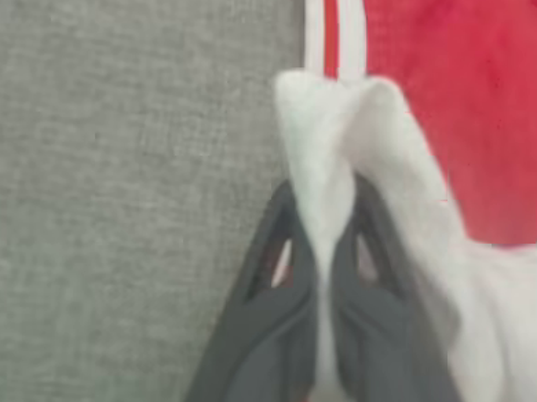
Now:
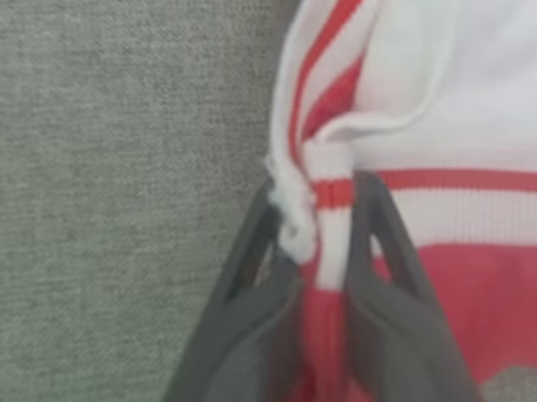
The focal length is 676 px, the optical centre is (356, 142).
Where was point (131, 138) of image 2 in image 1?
[182, 246]
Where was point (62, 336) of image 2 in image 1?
out of view
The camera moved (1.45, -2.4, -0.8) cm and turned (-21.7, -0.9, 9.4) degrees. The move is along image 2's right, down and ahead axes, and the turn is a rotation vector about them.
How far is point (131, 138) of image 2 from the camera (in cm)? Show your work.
Match in image 1: (182, 246)
Lens distortion: small
Without the rotation = (182, 246) rotated by (21.7, 0.9, -9.4) degrees = (190, 15)
Disparity in y = 15 - 138 = -123 px
Pixels from centre = 15 - 142 = -127 px
Depth = (focal length * move down - pixels from centre * move ahead) / disparity = (676 * (-2.4) - (-127) * (-0.8)) / (-123) = (-1622.4 - 101.6) / (-123) = -1724 / (-123) = 14.0 cm
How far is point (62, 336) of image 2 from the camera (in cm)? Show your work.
Match in image 1: out of view, so can't triangulate
Depth by eye ≈ 13.1 cm
